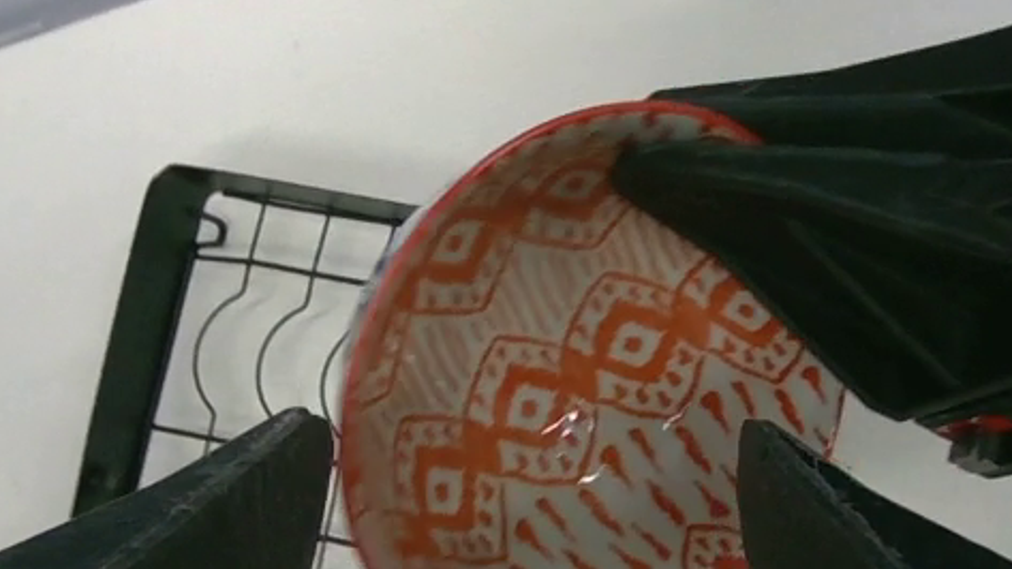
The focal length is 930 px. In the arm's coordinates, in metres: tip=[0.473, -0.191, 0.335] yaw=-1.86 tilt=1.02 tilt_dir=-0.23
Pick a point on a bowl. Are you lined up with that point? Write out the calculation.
Bowl: pixel (578, 386)
Going straight down, the gripper lands at: (574, 444)
Gap right in the image: about 0.000 m
Gap up in the image: about 0.014 m
Image right, in the arm's axes = (cos(yaw), sin(yaw)) = (cos(-1.86), sin(-1.86)) = (-0.285, -0.958)
Image up, in the arm's axes = (-sin(yaw), cos(yaw)) = (0.958, -0.285)
Move = gap right * image right + gap up * image up = 0.000 * (-0.285, -0.958) + 0.014 * (0.958, -0.285) = (0.013, -0.004) m
Target = tip + move = (0.473, -0.191) + (0.013, -0.004) = (0.486, -0.195) m
Distance to move = sqrt(0.013^2 + (-0.004)^2) = 0.014 m
Lined up (within 0.02 m)? 0.014 < 0.02, so yes
